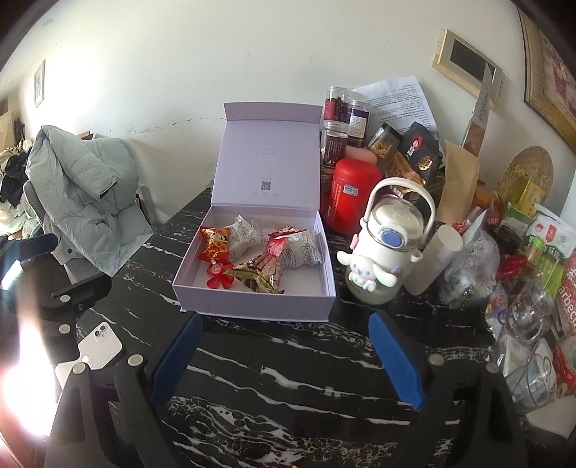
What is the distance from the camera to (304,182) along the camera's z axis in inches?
18.32

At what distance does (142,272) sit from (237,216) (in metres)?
0.226

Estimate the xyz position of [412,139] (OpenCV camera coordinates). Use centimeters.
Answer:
(26.7, -20.7, 40.2)

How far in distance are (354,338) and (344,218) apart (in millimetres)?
257

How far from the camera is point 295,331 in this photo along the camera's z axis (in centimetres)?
29.9

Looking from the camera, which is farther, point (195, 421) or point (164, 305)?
point (164, 305)

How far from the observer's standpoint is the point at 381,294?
12.10 inches

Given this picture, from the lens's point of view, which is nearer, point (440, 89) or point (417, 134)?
point (417, 134)

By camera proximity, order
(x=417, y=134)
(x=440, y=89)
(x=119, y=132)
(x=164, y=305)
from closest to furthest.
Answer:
(x=164, y=305) < (x=417, y=134) < (x=440, y=89) < (x=119, y=132)

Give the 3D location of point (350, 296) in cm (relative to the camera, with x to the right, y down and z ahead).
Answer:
(10.5, 10.3, 35.6)

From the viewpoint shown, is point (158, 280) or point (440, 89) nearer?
point (158, 280)

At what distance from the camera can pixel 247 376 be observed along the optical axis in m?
0.236

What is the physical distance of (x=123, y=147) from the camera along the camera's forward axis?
28.52 inches

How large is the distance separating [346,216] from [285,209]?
0.425 ft

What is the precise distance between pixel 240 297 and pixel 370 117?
528 mm

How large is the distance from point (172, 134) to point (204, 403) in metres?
0.830

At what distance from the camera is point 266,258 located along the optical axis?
337 mm

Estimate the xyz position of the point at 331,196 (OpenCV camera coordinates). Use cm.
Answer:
(9.5, -8.3, 48.0)

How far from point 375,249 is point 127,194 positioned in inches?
37.36

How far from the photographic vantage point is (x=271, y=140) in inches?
19.03

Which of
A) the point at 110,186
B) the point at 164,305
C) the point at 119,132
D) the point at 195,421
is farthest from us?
the point at 119,132

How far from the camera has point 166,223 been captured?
489 millimetres

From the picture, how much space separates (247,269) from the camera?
1.064 ft
